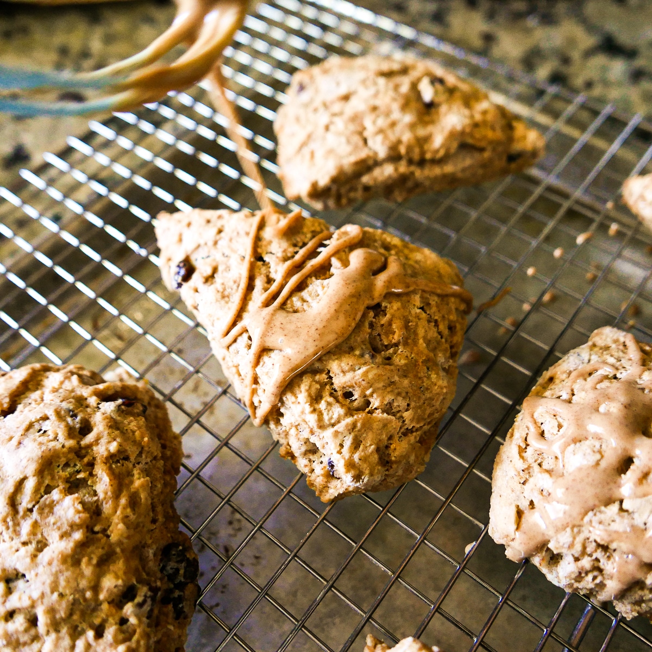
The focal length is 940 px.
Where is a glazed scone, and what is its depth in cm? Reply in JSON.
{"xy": [356, 374], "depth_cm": 24.0}
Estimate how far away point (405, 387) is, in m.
0.244
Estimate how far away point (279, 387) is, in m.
0.239
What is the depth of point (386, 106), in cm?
29.3
